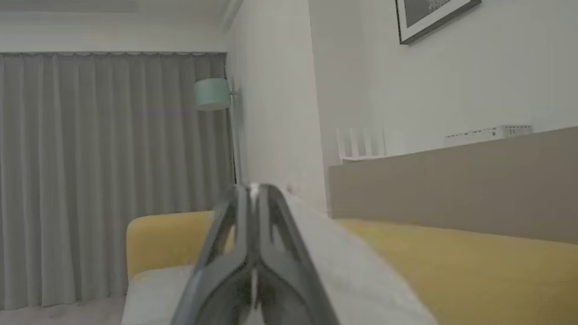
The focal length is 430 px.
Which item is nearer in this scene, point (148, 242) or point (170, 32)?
point (148, 242)

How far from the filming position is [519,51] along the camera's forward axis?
131.8cm

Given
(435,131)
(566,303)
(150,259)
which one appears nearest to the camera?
(566,303)

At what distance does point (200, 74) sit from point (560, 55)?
3152 mm

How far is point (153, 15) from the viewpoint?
368.6 centimetres

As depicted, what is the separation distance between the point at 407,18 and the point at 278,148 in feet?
3.727

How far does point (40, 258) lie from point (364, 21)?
3.012 metres

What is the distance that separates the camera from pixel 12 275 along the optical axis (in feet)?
10.525

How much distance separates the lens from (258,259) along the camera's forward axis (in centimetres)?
8.2

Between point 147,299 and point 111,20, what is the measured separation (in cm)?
272.4

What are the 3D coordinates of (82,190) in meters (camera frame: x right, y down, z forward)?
(-1.729, 0.233, 3.445)

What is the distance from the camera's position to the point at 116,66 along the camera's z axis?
11.977ft

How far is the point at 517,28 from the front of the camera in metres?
1.315

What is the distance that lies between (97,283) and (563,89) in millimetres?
3425

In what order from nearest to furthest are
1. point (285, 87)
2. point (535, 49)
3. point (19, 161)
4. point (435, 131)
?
point (535, 49)
point (435, 131)
point (285, 87)
point (19, 161)

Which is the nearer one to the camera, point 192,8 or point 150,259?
point 150,259

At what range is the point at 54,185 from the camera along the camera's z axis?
11.056ft

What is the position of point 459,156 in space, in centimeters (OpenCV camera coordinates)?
(45.7, -1.5, 119.8)

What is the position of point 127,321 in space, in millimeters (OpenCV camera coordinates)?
(-642, 634, 1656)

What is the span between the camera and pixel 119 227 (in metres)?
3.521

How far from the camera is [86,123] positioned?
138.04 inches

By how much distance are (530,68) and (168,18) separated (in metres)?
3.233
